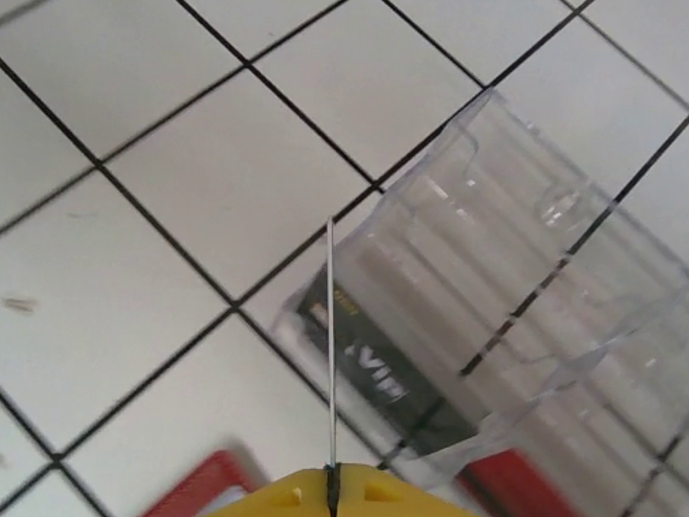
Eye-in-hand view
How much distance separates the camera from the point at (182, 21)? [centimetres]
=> The point at (182, 21) sits about 31.8 cm away.
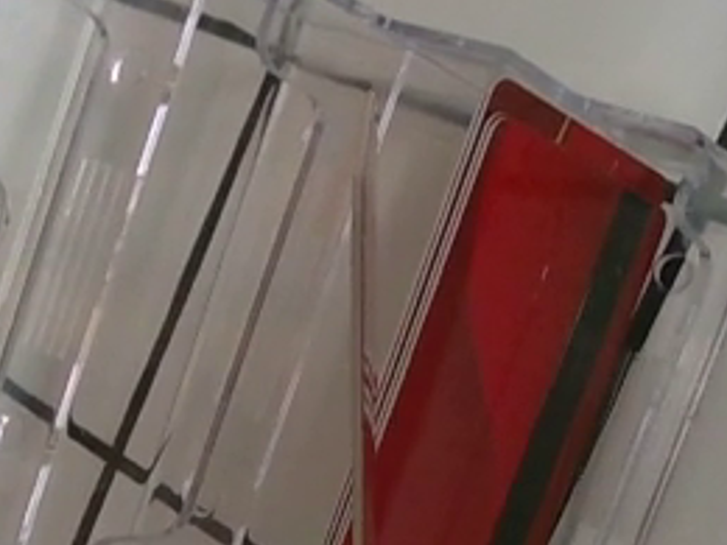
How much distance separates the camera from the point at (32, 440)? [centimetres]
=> The point at (32, 440) sits about 26.8 cm away.
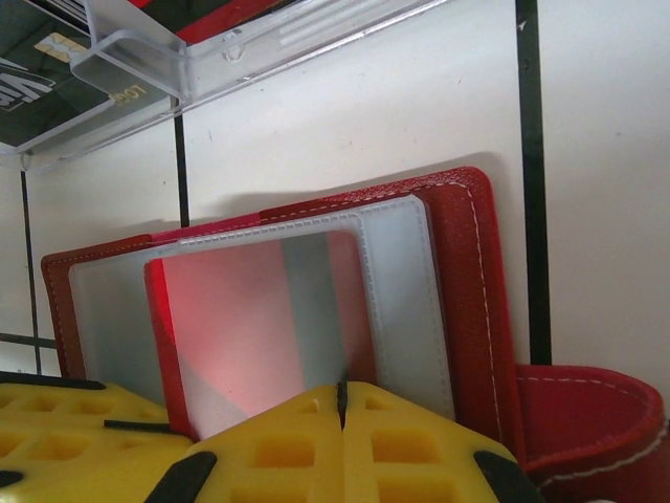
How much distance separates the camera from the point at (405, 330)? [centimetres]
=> The point at (405, 330) sits about 8.8 cm away.
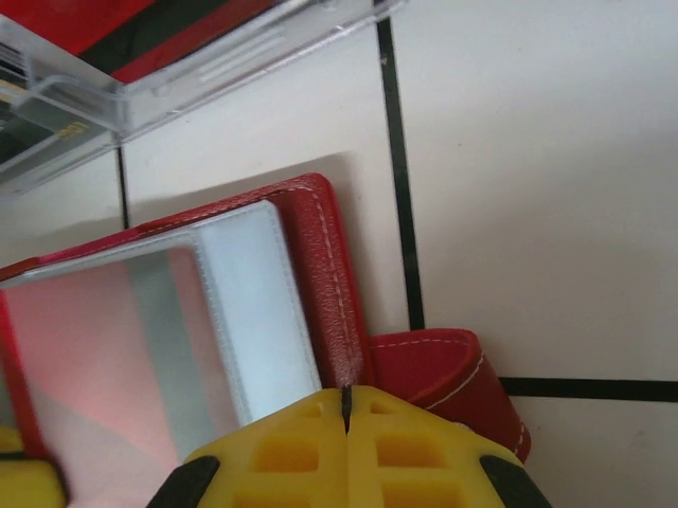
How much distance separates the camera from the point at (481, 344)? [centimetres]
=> The point at (481, 344) sits about 9.1 cm away.
